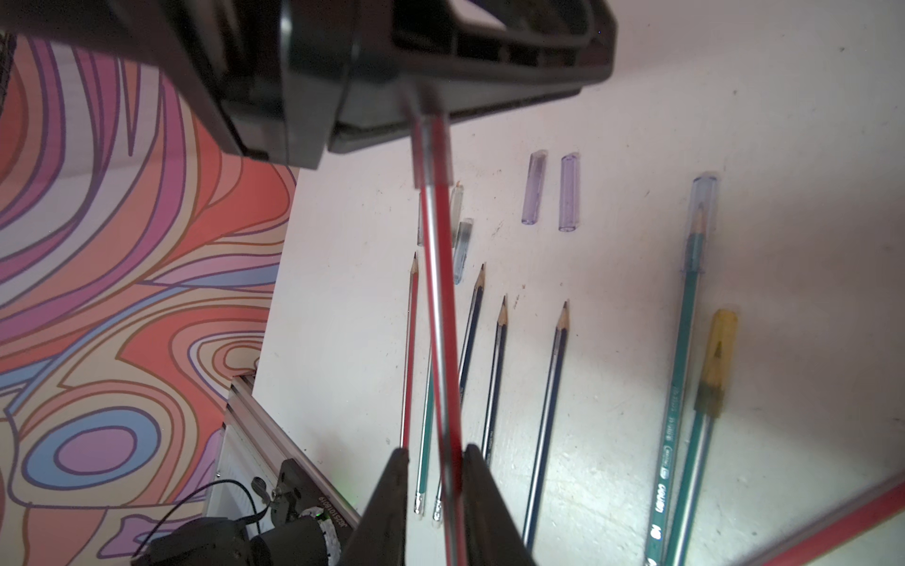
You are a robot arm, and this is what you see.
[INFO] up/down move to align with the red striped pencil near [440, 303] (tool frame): up by 4.7 centimetres
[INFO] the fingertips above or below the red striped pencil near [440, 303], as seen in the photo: below
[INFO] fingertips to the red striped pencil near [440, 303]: 4.8 centimetres
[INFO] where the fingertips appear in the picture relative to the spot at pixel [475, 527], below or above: above
